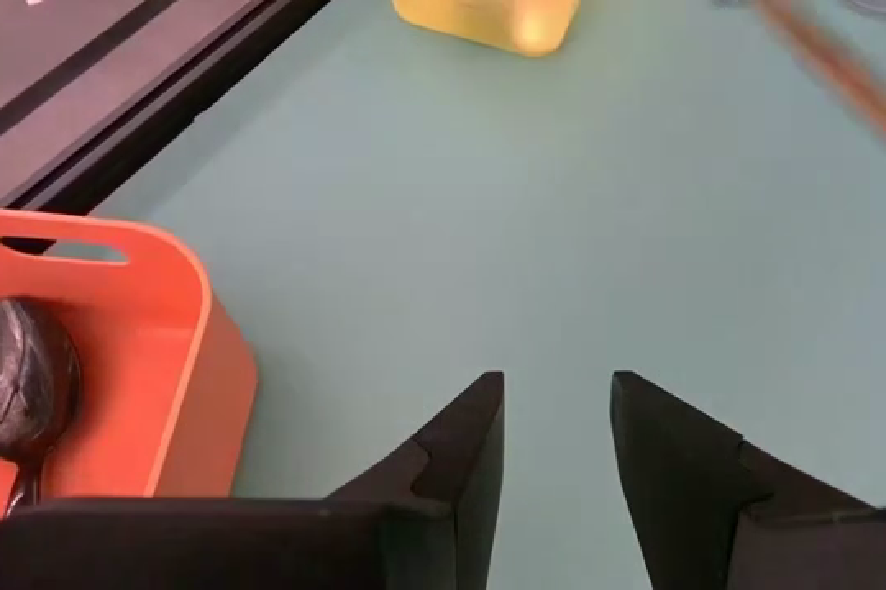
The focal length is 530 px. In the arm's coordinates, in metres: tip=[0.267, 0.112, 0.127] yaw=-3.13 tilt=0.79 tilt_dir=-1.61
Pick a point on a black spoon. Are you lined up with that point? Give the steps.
Black spoon: pixel (17, 369)
Going straight down, the gripper lands at: (516, 477)
Gap right in the picture ~ -0.199 m
Gap up in the picture ~ 0.034 m
Picture right, in the arm's axes = (cos(yaw), sin(yaw)) = (cos(-3.13), sin(-3.13)) = (-1.000, -0.012)
Picture up, in the arm's axes = (-sin(yaw), cos(yaw)) = (0.012, -1.000)
Move = gap right * picture right + gap up * picture up = -0.199 * (-1.000, -0.012) + 0.034 * (0.012, -1.000) = (0.199, -0.032) m
Goal = tip + move = (0.267, 0.112) + (0.199, -0.032) = (0.466, 0.080) m
Distance to move = sqrt(0.199**2 + (-0.032)**2) = 0.202 m
Lined up (within 0.02 m)? 0.202 >= 0.02, so no
